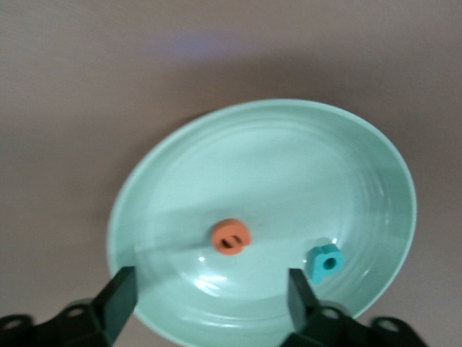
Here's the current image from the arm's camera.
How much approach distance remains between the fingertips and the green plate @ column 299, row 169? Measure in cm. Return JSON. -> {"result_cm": 2.6}
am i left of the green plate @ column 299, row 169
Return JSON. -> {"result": true}
